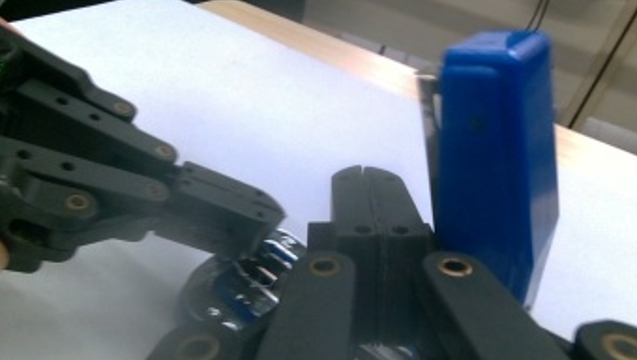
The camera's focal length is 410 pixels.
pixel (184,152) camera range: 24 cm
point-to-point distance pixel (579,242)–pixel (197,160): 22 cm
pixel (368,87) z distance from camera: 32 cm
